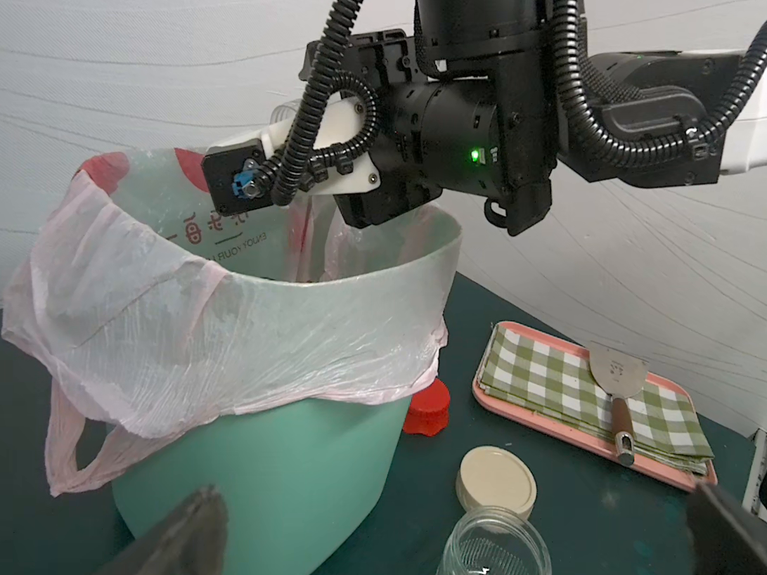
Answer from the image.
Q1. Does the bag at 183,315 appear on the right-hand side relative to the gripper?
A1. No.

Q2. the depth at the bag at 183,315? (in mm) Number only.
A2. 224

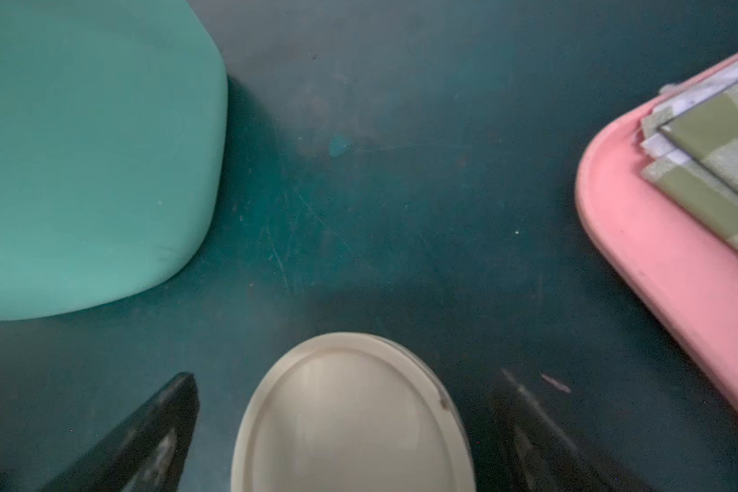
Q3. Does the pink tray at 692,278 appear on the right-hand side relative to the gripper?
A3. Yes.

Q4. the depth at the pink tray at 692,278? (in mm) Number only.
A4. 93

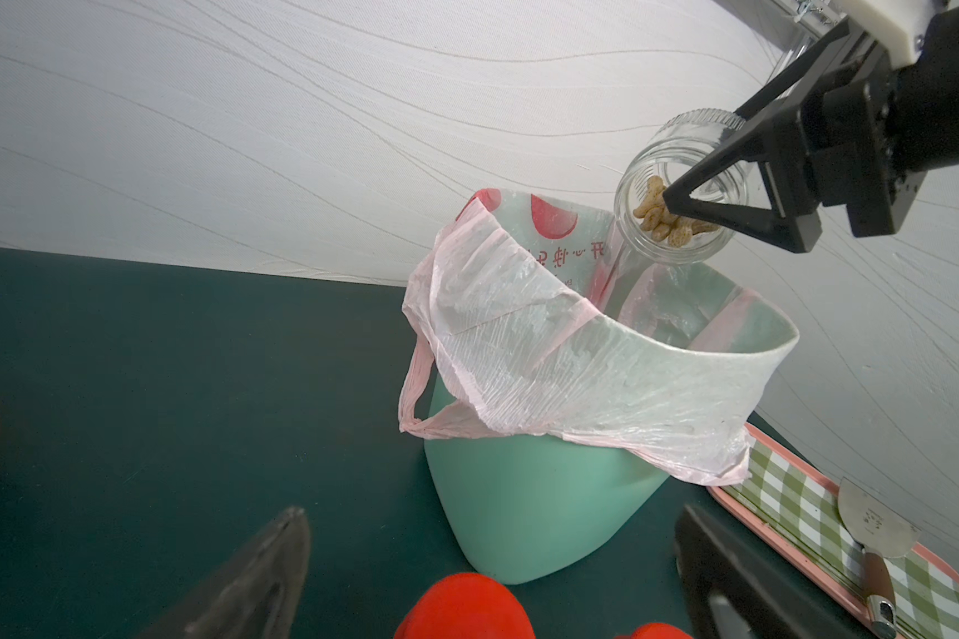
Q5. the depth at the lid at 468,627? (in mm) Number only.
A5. 173

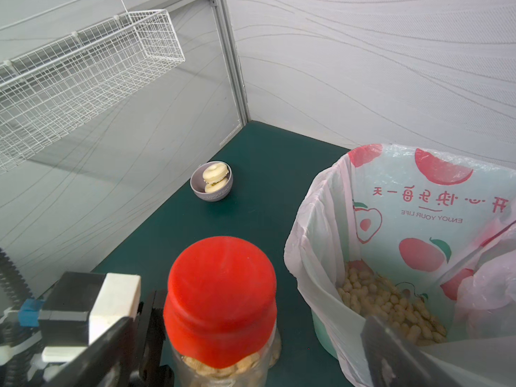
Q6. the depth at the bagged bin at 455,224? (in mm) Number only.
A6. 294

